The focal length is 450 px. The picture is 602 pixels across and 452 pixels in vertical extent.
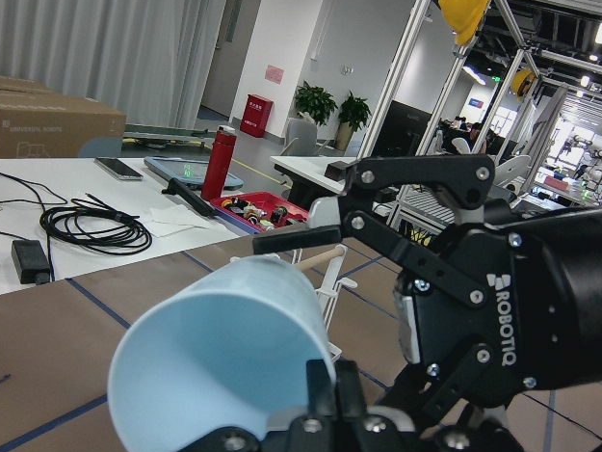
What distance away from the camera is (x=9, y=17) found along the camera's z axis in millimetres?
3055

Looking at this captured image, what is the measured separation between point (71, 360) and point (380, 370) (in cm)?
46.8

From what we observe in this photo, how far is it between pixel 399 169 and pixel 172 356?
119 millimetres

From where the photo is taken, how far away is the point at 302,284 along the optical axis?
197mm

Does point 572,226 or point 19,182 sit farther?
point 19,182

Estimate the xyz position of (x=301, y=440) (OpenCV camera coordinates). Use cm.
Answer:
(0.0, 5.2, 10.7)

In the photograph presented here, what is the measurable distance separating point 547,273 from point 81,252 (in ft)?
3.041

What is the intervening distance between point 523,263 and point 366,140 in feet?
4.029

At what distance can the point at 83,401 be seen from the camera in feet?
1.657

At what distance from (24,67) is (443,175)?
3.892 metres

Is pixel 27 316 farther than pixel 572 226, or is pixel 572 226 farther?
pixel 27 316

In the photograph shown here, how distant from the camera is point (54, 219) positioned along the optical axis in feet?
3.242

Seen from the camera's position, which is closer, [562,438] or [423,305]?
[423,305]

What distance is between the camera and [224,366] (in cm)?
20.5

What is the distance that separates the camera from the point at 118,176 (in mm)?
1348

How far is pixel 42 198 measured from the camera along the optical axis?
108.1 cm

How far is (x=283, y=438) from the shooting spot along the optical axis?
11.4 cm

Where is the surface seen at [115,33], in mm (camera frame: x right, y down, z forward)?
(-1532, -1589, 3693)

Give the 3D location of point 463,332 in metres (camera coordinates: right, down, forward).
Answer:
(0.069, 0.045, 0.188)

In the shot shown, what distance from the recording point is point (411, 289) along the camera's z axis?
18.7 cm

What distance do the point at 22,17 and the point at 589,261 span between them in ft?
12.737

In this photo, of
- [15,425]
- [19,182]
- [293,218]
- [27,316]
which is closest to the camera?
[15,425]

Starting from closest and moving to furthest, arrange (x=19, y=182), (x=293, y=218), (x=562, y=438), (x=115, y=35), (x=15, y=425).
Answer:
(x=15, y=425), (x=562, y=438), (x=19, y=182), (x=293, y=218), (x=115, y=35)
